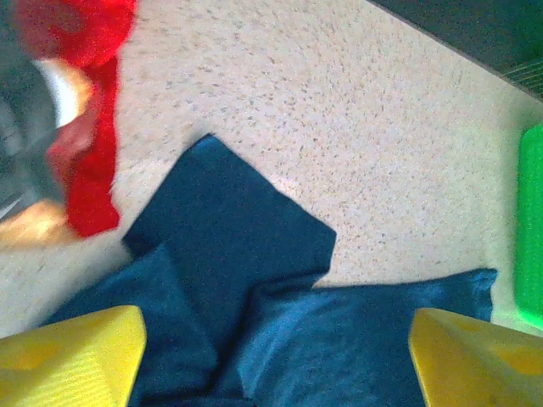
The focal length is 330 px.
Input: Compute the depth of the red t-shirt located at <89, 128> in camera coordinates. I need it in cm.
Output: Around 19.5 cm
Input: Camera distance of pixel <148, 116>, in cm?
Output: Around 24.0 cm
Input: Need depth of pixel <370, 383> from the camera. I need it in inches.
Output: Around 13.6 in
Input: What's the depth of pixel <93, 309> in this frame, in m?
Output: Around 0.203 m
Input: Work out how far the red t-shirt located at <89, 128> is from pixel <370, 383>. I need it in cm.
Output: Around 35.2 cm
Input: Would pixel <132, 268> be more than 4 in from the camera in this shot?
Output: Yep
